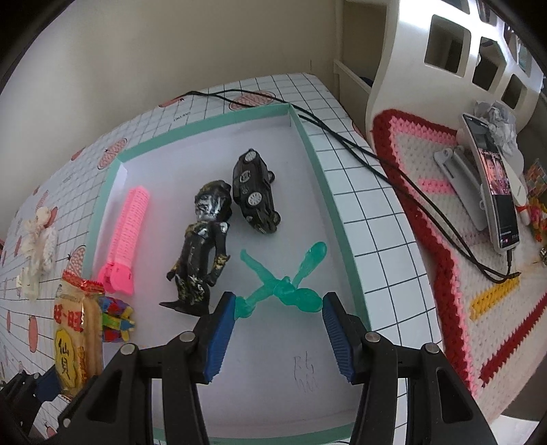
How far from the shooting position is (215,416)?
10.8cm

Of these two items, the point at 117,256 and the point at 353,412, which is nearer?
the point at 353,412

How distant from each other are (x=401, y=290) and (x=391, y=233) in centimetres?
4.8

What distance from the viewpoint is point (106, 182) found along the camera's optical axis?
0.591ft

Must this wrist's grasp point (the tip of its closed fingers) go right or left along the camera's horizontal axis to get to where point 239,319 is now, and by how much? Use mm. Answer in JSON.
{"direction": "left", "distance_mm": 27}

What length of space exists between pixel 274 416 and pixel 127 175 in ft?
0.996

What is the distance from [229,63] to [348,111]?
0.278 m

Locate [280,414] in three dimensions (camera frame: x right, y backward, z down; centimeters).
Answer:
(0.3, -10.8, 11.8)

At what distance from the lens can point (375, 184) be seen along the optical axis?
0.179 m

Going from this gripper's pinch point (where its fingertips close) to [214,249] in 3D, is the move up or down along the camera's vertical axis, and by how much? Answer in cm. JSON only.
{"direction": "up", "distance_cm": 3.1}

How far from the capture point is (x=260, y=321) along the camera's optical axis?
13.6 cm

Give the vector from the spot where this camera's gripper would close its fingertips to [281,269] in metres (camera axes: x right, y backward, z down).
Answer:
(0.002, -0.022, -0.016)

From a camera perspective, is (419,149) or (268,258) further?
(419,149)

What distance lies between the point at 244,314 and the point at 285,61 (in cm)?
48.4

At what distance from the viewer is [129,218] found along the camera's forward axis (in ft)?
0.519

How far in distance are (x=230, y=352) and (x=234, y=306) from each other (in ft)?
0.141

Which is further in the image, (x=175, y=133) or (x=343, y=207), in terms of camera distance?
(x=175, y=133)

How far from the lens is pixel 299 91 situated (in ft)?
0.863

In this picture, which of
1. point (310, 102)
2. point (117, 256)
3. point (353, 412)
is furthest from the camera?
point (310, 102)

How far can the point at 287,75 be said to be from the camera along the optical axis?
0.976 ft

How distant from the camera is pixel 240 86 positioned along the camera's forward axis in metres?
0.287

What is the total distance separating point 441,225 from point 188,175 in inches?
10.38

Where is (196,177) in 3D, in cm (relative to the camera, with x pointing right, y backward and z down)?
(-8.3, -19.7, -6.5)

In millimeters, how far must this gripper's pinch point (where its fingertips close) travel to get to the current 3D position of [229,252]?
56

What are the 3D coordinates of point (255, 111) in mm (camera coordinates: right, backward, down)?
(-24, -200, -144)

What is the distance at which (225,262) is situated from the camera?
126mm

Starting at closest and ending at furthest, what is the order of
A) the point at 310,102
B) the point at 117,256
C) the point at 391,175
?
the point at 117,256, the point at 391,175, the point at 310,102
